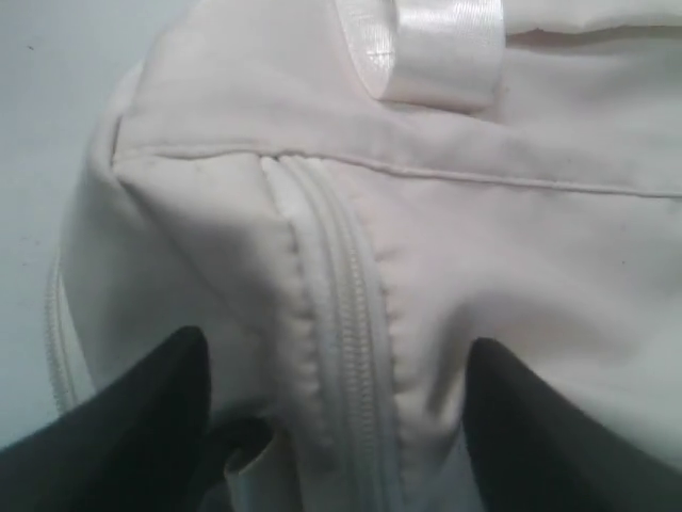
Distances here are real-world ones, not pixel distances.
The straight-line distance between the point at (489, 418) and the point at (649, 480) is four centimetres.
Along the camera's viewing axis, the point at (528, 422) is nine centimetres out.
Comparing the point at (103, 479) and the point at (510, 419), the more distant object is the point at (510, 419).
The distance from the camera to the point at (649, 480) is seven centimetres.
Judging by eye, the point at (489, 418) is ten centimetres from the camera.
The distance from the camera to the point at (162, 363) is ten centimetres.
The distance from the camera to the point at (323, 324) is ten centimetres.
